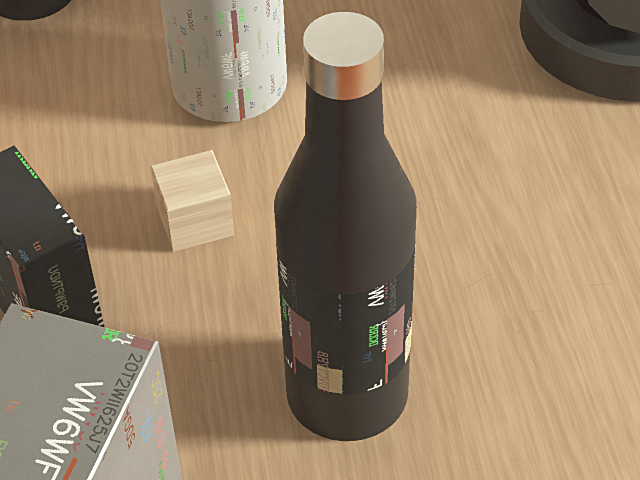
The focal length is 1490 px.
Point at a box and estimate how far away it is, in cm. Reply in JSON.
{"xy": [41, 248], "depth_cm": 67.7}
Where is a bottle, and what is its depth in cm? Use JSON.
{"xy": [345, 243], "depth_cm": 60.1}
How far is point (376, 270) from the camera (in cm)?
61.5
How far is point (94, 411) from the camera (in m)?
0.508
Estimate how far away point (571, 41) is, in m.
0.837
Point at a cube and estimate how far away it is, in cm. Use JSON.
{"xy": [193, 200], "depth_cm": 76.6}
